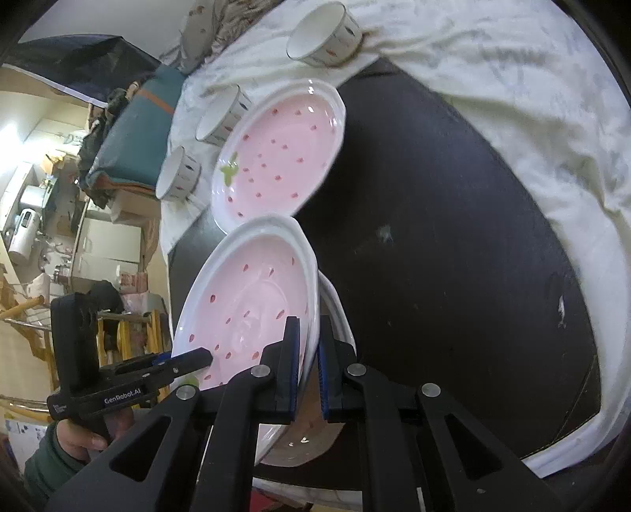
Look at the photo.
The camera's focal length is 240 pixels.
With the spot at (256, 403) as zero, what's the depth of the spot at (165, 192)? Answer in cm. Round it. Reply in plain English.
The additional distance from the camera to the spot at (165, 192), beyond the spot at (256, 403), is 31 cm.
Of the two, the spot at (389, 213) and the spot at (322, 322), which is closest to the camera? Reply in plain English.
Of the spot at (322, 322) and the spot at (389, 213), the one nearer the lens is the spot at (322, 322).
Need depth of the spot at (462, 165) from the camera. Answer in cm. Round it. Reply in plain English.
Looking through the camera, the spot at (462, 165) is about 14 cm away.
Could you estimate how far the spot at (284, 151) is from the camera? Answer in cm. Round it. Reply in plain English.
Looking through the camera, the spot at (284, 151) is about 25 cm away.
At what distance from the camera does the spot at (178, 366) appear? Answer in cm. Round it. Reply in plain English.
The spot at (178, 366) is at a depth of 18 cm.
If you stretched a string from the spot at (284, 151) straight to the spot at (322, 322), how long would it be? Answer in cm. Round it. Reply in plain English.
The distance of the spot at (284, 151) from the spot at (322, 322) is about 21 cm.
